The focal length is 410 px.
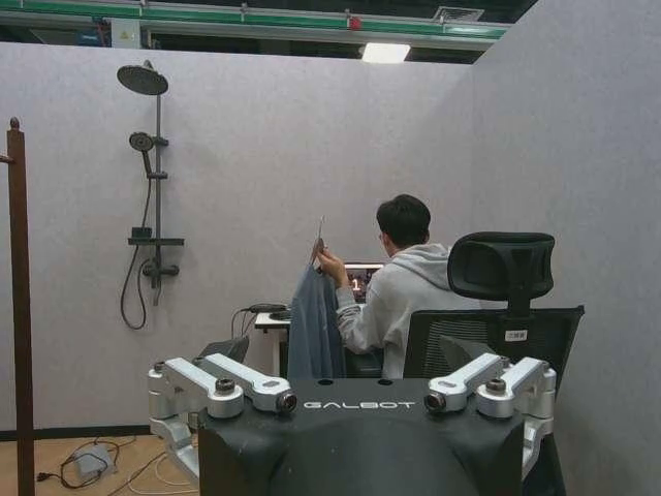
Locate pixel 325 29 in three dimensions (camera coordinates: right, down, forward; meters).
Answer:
(-0.009, -2.169, 3.961)

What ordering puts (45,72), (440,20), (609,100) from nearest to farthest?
(609,100) < (45,72) < (440,20)

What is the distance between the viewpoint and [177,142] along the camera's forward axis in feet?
7.459

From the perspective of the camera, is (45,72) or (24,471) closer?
(24,471)

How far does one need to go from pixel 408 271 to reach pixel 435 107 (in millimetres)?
1455

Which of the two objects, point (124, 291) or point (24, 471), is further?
point (124, 291)

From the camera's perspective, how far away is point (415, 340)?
922mm

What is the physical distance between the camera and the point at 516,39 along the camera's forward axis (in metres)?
1.951

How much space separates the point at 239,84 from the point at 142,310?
1.393 meters

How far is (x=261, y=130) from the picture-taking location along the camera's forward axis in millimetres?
2316

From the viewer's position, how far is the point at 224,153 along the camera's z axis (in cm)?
229.9

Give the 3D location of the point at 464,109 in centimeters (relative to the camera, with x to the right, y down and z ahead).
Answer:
(82.5, -84.9, 242.6)

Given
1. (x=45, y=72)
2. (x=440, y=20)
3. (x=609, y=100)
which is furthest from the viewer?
(x=440, y=20)

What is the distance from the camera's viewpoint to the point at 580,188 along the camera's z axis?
1.499 metres

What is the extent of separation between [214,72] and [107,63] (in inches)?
22.80

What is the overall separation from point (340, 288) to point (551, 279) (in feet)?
2.335

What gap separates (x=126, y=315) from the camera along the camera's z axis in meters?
2.268

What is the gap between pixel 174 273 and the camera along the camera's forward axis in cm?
226.0

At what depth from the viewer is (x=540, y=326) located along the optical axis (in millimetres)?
927

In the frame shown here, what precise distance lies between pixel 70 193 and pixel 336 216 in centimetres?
148.2

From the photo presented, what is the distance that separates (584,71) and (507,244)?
1.036m

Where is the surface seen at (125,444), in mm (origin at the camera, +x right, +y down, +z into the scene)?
(-1096, 1059, 2188)

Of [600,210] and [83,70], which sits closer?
[600,210]
